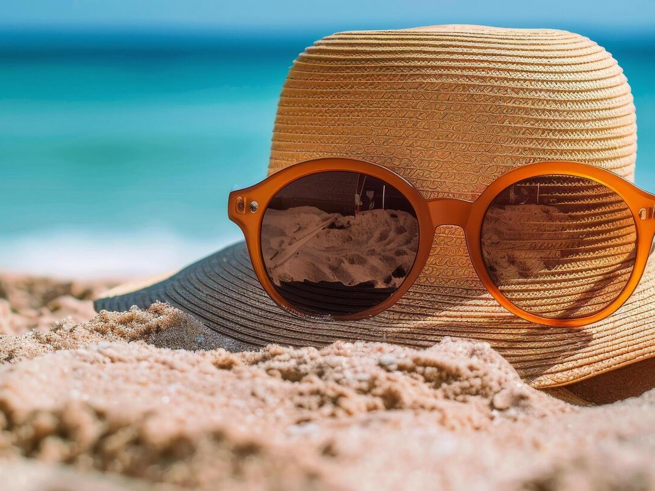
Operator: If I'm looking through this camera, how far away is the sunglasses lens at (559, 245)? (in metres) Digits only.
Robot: 0.398
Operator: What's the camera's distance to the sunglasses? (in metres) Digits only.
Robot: 0.394
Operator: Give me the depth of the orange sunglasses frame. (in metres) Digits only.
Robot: 0.393
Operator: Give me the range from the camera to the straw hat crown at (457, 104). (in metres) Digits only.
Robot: 0.399
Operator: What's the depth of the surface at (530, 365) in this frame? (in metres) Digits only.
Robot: 0.383
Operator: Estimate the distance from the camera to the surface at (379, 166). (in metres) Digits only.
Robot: 0.396
